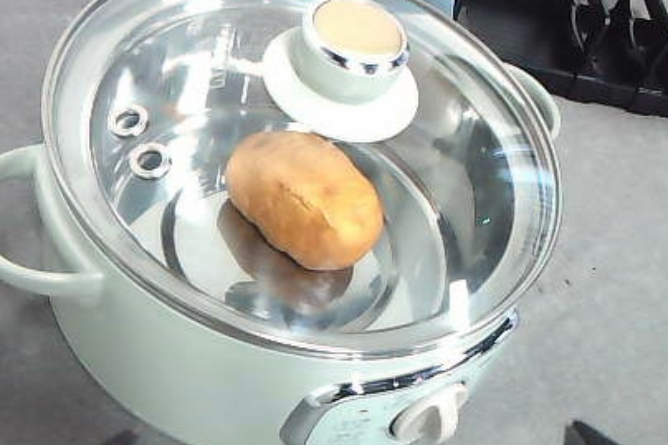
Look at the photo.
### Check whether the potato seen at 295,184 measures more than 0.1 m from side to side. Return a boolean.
false

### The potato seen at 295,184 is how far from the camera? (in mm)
382 mm

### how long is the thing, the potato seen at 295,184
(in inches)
3.5 in

